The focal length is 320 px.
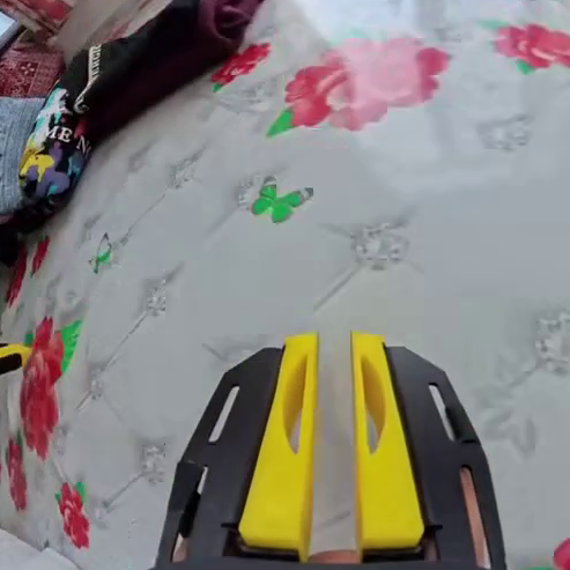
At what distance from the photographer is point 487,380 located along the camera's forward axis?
15.0 centimetres

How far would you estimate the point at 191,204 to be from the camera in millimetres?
323

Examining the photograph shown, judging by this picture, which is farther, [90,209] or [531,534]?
[90,209]

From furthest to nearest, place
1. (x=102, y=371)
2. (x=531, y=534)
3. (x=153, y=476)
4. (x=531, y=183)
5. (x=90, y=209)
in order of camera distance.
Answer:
(x=90, y=209)
(x=102, y=371)
(x=153, y=476)
(x=531, y=183)
(x=531, y=534)

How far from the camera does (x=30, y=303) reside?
0.529m

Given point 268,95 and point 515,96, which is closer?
point 515,96

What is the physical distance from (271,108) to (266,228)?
15.0cm

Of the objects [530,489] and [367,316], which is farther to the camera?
[367,316]

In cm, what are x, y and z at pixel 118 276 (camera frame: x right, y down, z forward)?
(-19.3, -1.5, 35.4)

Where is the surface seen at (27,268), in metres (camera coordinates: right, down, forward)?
(-0.580, -0.061, 0.609)

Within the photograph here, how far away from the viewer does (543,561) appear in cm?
9.5

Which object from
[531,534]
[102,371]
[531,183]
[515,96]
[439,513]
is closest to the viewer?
[439,513]

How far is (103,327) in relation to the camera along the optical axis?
1.115 feet

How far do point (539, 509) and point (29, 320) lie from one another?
73.9 centimetres

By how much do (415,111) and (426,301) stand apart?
160mm

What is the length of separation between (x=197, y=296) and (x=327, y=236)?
0.122 metres

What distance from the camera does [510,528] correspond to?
0.113m

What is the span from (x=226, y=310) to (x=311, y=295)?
0.241ft

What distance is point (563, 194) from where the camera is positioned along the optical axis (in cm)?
15.8

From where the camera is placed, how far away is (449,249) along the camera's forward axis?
186 mm

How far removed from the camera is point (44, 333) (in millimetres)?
442

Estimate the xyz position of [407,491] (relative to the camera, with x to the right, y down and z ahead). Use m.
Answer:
(0.027, 0.044, 0.057)

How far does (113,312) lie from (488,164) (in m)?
0.374
